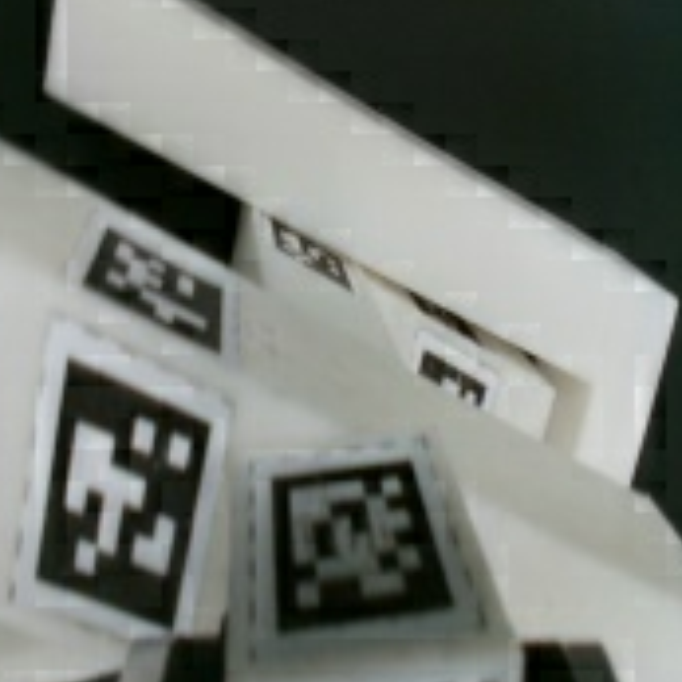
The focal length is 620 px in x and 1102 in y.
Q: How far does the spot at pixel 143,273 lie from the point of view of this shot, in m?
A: 0.102
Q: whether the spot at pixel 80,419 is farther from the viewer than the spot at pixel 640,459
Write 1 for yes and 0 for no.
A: 0
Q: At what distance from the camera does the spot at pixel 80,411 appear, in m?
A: 0.092
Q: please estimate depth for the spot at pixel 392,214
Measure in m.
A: 0.165
